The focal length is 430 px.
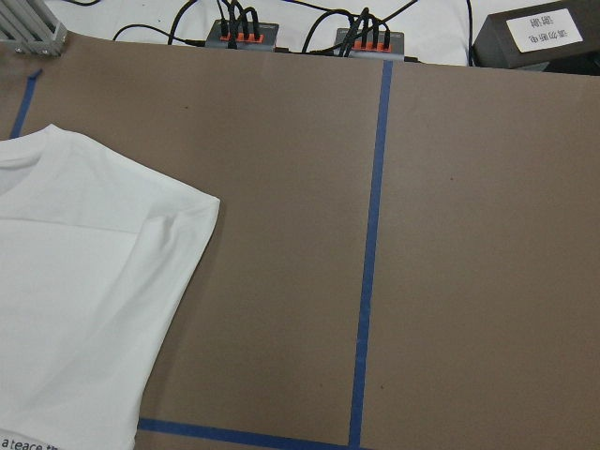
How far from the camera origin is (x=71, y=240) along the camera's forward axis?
0.442m

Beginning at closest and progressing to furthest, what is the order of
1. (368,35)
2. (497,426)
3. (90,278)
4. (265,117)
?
1. (497,426)
2. (90,278)
3. (265,117)
4. (368,35)

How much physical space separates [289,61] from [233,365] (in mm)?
331

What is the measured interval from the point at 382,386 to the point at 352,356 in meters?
0.037

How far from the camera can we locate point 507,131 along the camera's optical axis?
456 millimetres

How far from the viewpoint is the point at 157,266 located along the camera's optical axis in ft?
1.402

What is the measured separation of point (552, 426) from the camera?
0.376 meters

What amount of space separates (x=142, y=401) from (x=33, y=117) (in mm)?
334

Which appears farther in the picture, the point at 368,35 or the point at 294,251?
the point at 368,35

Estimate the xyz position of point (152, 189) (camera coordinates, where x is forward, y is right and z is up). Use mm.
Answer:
(453, -156, 35)

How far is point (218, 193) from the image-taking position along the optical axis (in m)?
0.450

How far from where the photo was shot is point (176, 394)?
39.6cm

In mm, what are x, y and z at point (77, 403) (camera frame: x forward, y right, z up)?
(393, -203, -164)

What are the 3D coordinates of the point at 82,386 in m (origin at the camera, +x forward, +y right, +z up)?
(0.398, -0.201, -0.150)

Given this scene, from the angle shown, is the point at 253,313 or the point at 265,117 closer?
the point at 253,313

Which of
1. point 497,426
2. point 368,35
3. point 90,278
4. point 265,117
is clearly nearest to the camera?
point 497,426

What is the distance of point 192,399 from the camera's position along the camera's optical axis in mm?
394

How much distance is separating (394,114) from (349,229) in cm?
13.7

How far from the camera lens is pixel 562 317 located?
0.401m

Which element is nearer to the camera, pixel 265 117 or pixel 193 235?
pixel 193 235

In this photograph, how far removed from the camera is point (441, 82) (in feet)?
1.558

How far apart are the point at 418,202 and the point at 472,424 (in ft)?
0.685
